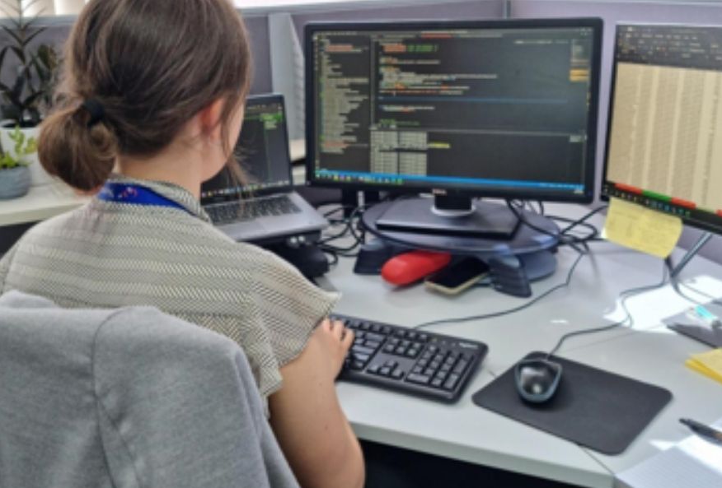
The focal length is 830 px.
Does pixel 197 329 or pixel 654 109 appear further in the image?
pixel 654 109

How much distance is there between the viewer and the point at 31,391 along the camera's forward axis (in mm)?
655

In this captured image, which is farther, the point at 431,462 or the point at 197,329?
the point at 431,462

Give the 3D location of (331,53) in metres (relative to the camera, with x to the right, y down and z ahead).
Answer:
(-0.05, -0.35, 1.52)

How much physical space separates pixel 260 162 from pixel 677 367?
841mm

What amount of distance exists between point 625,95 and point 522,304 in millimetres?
383

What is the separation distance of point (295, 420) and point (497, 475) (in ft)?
2.66

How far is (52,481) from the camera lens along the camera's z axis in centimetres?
67

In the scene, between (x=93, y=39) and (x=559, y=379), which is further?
(x=559, y=379)

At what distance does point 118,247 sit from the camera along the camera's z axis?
892 mm

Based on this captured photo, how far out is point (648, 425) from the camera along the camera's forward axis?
1.03 metres

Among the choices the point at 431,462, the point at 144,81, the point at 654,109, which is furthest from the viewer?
the point at 431,462

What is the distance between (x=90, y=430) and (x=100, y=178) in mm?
411

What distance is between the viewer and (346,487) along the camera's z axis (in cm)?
97

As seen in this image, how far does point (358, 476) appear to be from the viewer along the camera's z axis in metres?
0.99

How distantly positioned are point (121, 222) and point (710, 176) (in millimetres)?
863

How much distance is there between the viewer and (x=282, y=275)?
0.91 meters

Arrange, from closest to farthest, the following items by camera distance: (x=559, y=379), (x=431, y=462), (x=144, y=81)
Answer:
(x=144, y=81)
(x=559, y=379)
(x=431, y=462)

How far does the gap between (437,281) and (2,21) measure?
939 millimetres

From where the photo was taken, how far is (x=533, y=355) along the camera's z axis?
3.92 feet

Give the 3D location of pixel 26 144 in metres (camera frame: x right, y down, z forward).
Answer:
(-0.60, -0.18, 1.49)

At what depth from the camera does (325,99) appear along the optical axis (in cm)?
155

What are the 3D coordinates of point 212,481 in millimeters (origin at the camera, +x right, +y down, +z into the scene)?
(-111, 178, 622)
